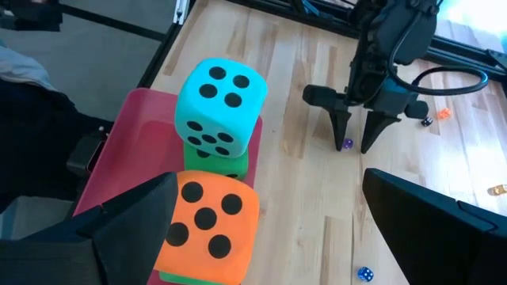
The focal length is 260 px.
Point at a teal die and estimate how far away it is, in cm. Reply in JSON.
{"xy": [219, 103], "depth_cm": 24.6}
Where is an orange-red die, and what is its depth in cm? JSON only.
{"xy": [207, 226], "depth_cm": 19.4}
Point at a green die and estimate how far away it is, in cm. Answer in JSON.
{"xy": [215, 165], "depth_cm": 30.4}
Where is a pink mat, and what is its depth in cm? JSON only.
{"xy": [130, 135], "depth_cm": 36.7}
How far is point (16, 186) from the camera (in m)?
0.489
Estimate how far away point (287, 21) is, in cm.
56.3
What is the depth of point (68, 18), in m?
1.517
